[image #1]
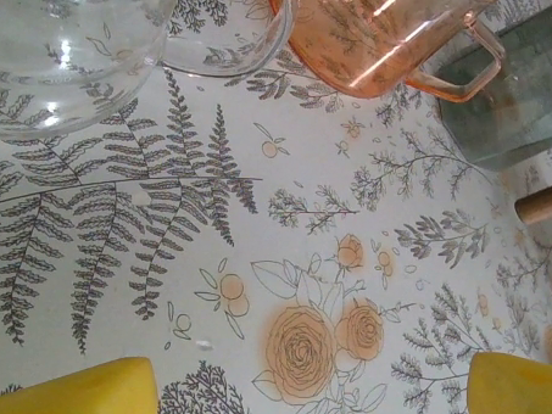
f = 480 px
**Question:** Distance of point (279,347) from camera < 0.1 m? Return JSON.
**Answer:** {"answer": false}

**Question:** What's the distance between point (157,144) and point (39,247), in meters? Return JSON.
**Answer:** {"answer_m": 0.057}

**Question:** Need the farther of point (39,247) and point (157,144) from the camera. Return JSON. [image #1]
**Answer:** {"answer": "point (157,144)"}

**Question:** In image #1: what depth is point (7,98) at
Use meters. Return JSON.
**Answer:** {"answer_m": 0.148}

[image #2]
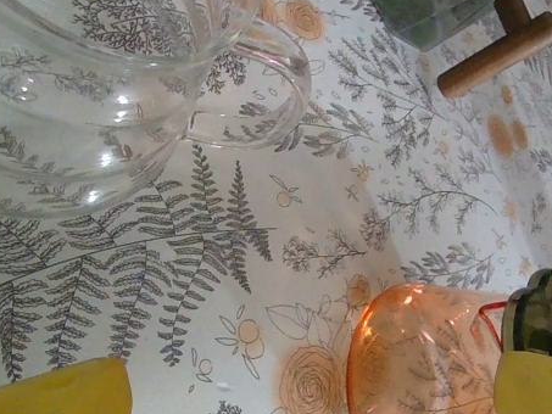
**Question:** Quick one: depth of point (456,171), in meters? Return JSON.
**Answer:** {"answer_m": 0.343}

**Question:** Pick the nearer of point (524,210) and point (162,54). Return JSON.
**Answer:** {"answer": "point (162,54)"}

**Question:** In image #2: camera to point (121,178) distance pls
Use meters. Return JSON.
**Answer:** {"answer_m": 0.190}

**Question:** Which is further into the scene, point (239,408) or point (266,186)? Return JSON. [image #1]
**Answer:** {"answer": "point (266,186)"}

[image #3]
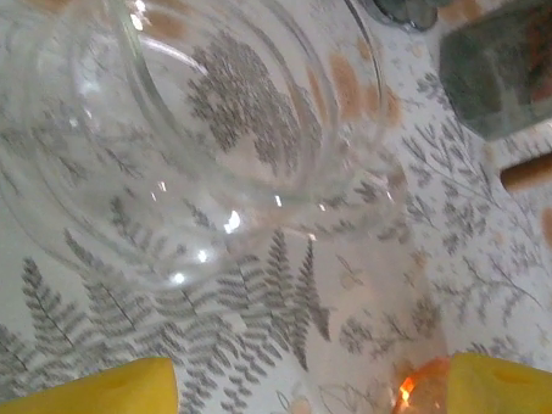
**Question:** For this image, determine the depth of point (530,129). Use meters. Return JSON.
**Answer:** {"answer_m": 0.413}

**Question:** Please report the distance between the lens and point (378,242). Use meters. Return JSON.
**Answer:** {"answer_m": 0.265}

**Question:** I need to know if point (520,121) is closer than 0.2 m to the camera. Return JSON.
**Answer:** {"answer": false}

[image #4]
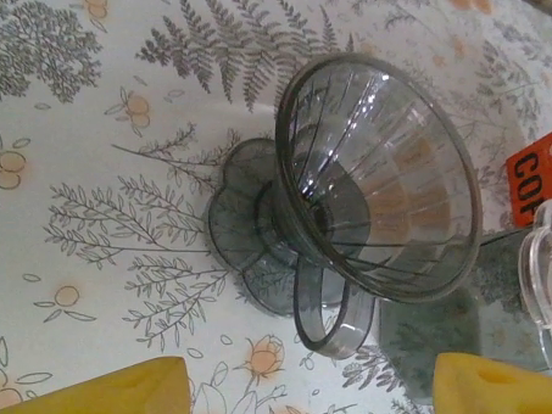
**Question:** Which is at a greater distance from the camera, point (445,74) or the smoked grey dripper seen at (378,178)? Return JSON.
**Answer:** {"answer": "point (445,74)"}

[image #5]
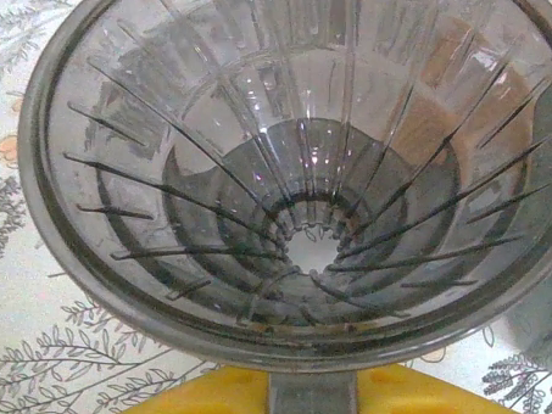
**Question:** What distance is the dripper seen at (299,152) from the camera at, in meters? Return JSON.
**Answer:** {"answer_m": 0.144}

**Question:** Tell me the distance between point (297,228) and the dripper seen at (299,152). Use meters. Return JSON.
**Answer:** {"answer_m": 0.027}

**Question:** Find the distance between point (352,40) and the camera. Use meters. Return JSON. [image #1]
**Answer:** {"answer_m": 0.230}

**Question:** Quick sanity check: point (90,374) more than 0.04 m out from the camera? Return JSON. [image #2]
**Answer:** {"answer": true}

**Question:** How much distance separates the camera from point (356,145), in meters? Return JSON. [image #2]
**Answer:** {"answer_m": 0.280}

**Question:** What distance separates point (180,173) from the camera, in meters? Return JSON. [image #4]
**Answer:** {"answer_m": 0.232}

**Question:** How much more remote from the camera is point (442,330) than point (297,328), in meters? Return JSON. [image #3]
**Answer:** {"answer_m": 0.062}

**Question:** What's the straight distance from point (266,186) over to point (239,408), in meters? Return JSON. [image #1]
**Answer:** {"answer_m": 0.092}

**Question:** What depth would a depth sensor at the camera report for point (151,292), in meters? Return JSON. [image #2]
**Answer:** {"answer_m": 0.186}

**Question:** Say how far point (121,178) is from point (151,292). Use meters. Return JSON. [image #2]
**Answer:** {"answer_m": 0.046}

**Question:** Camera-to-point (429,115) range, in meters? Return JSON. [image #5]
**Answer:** {"answer_m": 0.120}

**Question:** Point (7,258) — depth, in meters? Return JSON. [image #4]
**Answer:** {"answer_m": 0.184}

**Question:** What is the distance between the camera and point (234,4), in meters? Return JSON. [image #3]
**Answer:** {"answer_m": 0.237}

